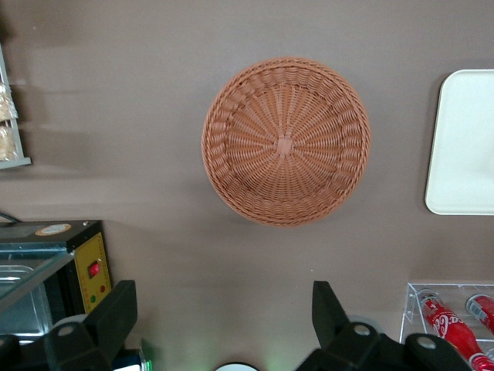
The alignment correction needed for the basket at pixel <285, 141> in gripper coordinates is 8.3 centimetres right and 7.5 centimetres up.
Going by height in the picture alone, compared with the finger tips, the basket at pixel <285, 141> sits higher.
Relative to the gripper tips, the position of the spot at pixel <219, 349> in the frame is lower.
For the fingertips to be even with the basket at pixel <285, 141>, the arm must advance 41.4 centimetres.
